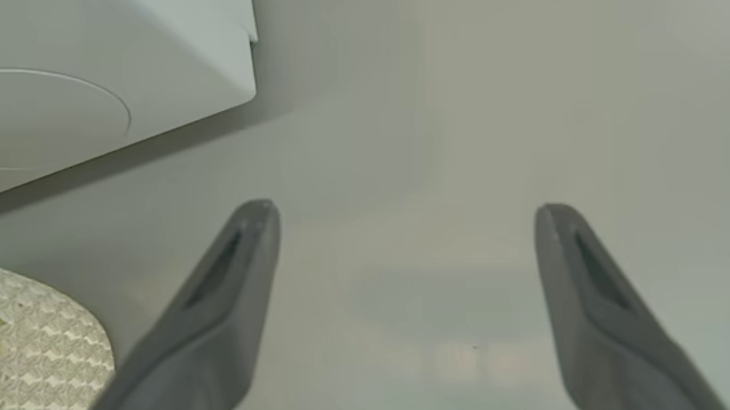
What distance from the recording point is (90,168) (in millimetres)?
435

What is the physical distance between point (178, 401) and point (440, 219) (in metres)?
0.285

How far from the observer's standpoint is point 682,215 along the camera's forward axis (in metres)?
0.311

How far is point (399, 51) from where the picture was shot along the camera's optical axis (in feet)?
1.273

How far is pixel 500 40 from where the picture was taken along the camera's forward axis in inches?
14.50

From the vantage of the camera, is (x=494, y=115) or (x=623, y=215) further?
(x=494, y=115)

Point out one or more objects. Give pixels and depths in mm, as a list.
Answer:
- basket [34, 349]: 309 mm

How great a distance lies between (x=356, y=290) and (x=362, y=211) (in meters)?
0.044

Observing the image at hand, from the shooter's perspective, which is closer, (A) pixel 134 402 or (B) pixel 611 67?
(A) pixel 134 402

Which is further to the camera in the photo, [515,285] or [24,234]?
[24,234]

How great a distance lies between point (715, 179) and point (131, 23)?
0.923ft

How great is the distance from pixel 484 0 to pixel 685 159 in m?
0.145

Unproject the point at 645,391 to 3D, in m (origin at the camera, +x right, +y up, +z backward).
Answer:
(0.031, -0.021, -0.074)

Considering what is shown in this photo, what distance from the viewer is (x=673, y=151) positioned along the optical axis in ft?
1.053

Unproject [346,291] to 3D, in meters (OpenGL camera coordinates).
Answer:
(-0.011, -0.047, -0.356)

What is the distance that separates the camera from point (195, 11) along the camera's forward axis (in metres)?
0.322

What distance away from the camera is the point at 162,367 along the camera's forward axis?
7.5 centimetres

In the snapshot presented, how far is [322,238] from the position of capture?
37.0 cm
